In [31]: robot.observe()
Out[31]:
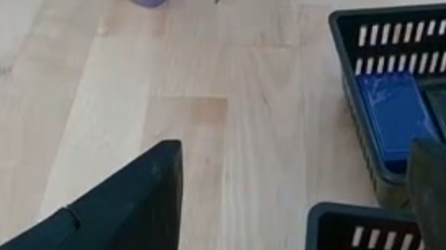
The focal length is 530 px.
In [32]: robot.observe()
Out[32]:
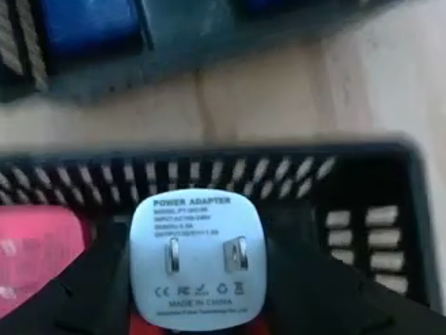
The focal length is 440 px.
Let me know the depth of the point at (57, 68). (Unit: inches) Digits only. 6.6
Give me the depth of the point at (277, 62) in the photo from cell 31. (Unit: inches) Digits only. 13.5
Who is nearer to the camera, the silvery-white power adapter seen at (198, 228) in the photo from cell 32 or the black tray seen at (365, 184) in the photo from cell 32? silvery-white power adapter
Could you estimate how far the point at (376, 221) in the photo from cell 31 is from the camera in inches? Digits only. 8.7
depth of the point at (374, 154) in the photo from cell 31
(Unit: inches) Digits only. 9.4
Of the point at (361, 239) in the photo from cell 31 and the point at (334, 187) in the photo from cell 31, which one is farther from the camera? point at (334, 187) in the photo from cell 31
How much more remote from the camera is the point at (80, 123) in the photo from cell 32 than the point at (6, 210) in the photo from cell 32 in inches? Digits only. 1.8
